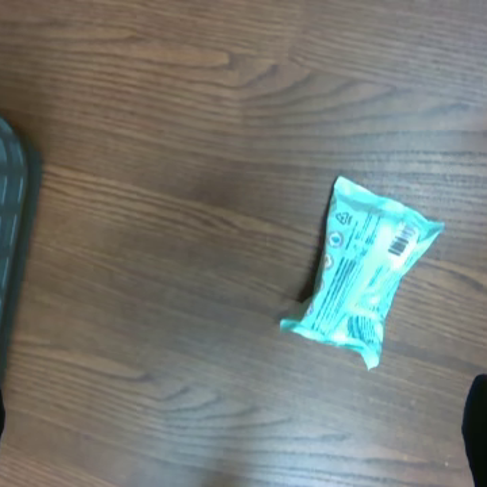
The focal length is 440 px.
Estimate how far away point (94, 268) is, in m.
0.399
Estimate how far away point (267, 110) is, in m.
0.355
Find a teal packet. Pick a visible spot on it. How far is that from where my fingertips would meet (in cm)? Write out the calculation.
Where the fingertips would meet: pixel (220, 400), depth ≈ 9.5 cm
Teal packet: pixel (380, 234), depth ≈ 32.7 cm
Forward = object depth - fingertip depth = 32.7 - 9.5 = 23.2 cm
Right of the fingertips ≈ 11.7 cm
Down from the fingertips ≈ -4.2 cm
Straight-line distance = sqrt(forward^2 + right^2 + down^2) = sqrt(23.2^2 + 11.7^2 + (-4.2)^2) = 26.3 cm
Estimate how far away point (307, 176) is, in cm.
35.5
